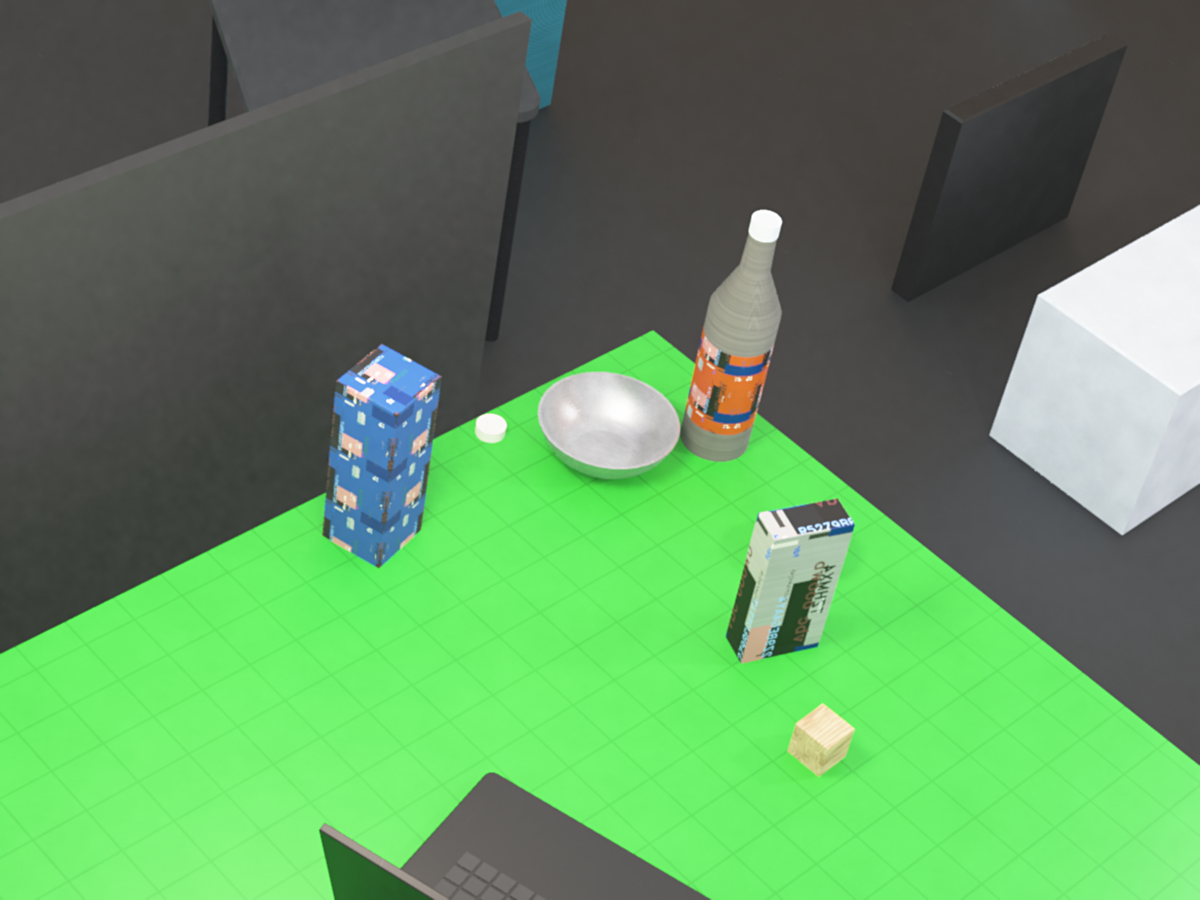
I'd like the distance from the camera to the cap at pixel (490, 428).
2.52 m from the camera.
Please report the distance between the lens and the box at pixel (380, 455).
Depth: 2.26 m.
Depth estimate for the bowl at pixel (608, 424), please.
2.56 m from the camera.
